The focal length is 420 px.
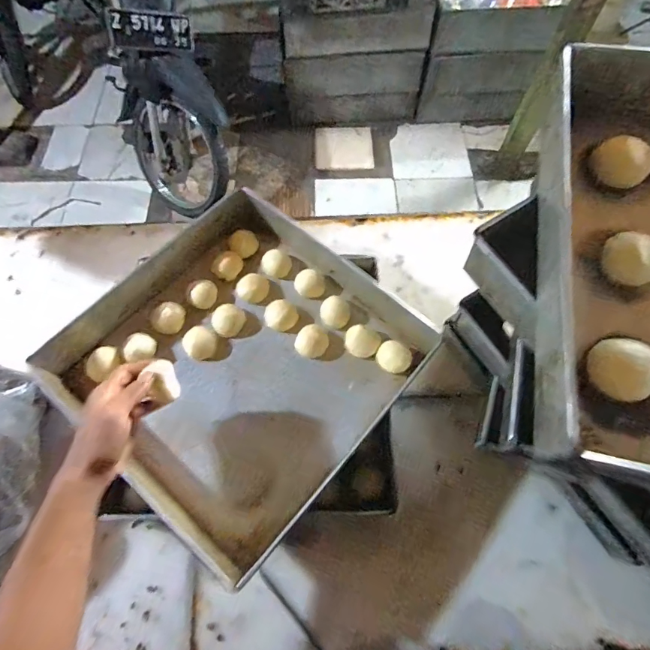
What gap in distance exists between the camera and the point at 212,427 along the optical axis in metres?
0.599

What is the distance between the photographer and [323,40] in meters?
1.899

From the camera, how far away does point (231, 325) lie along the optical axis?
2.162ft

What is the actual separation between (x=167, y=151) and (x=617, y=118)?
1.733 m

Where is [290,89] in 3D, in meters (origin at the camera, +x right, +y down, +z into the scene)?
(-0.169, -1.165, 2.072)

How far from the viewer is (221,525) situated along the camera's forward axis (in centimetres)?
54.2

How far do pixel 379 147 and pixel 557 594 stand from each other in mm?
1999

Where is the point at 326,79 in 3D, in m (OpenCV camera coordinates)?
(0.006, -1.198, 2.046)

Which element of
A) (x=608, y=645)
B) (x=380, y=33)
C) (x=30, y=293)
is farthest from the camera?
(x=380, y=33)

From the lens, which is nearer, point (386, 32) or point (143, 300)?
point (143, 300)

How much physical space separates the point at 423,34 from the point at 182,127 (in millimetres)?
1164

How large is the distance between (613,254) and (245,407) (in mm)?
487

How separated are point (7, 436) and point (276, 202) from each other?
1604 millimetres

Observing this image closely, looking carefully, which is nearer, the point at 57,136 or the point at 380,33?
the point at 380,33

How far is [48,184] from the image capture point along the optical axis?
203.8 centimetres

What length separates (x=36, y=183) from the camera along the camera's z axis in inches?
79.19

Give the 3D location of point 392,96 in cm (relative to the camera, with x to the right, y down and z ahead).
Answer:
(34.0, -115.6, 211.6)

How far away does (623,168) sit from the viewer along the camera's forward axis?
42.2 centimetres

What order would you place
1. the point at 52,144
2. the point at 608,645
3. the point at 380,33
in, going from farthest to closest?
the point at 52,144 → the point at 380,33 → the point at 608,645

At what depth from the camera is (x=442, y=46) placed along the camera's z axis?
1930 millimetres

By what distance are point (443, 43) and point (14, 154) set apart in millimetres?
2159

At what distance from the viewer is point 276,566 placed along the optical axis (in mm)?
597

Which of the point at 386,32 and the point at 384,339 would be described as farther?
the point at 386,32
